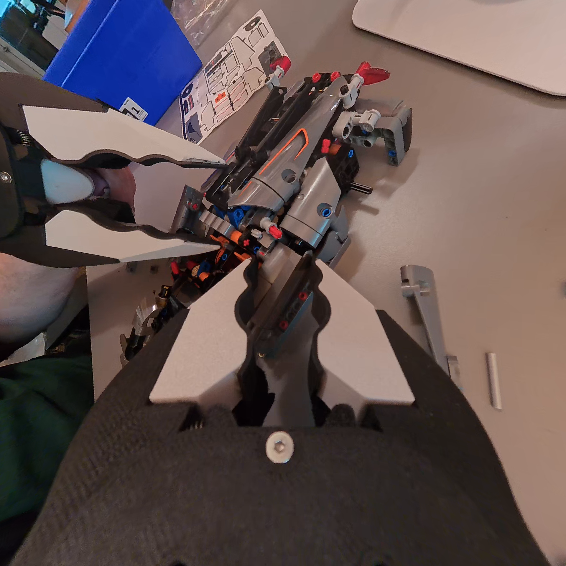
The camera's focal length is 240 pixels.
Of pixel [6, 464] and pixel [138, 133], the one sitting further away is pixel [6, 464].
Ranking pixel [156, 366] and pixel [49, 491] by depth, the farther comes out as pixel [49, 491].
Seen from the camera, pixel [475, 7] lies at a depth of 16.2 cm.
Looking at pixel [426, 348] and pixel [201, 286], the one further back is pixel [201, 286].
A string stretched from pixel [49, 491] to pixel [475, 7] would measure 48.3 cm.
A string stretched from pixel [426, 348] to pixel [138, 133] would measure 19.8 cm.
